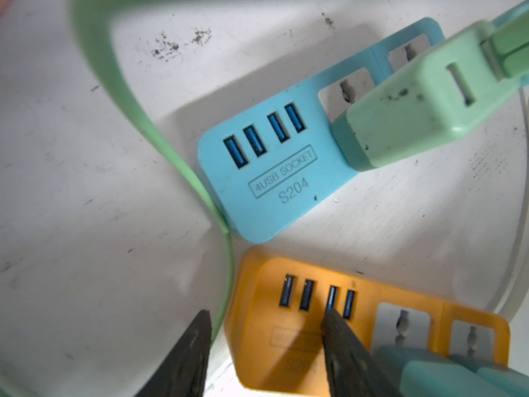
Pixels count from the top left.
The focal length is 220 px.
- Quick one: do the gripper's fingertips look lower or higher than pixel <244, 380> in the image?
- higher
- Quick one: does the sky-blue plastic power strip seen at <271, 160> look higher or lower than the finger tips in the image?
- higher
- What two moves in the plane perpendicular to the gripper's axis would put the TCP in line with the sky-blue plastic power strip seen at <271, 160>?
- right by 0.003 metres / up by 0.057 metres
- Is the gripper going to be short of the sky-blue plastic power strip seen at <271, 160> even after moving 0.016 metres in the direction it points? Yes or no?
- yes
